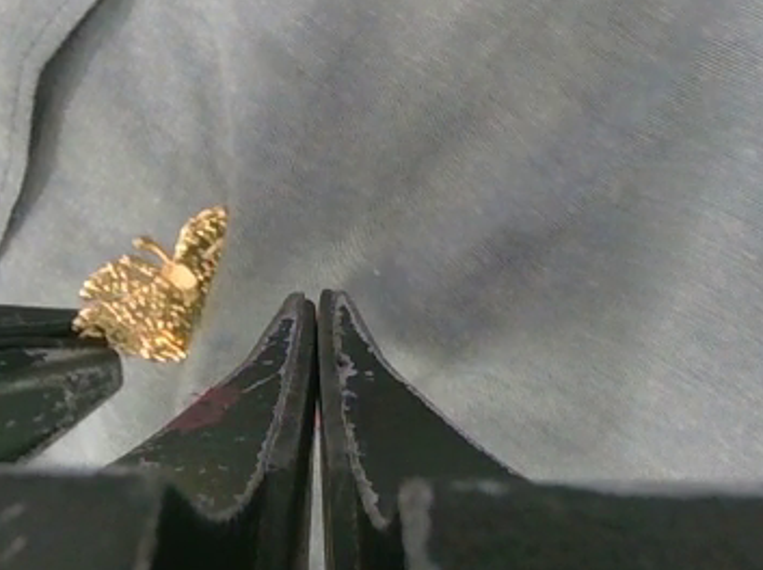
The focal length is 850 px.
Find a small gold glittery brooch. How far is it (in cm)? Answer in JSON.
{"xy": [145, 305], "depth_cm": 17.1}
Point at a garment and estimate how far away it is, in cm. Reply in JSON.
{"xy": [571, 11], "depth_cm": 14.5}
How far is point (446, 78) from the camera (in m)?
0.155
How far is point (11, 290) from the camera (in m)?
0.200
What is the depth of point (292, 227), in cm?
16.9
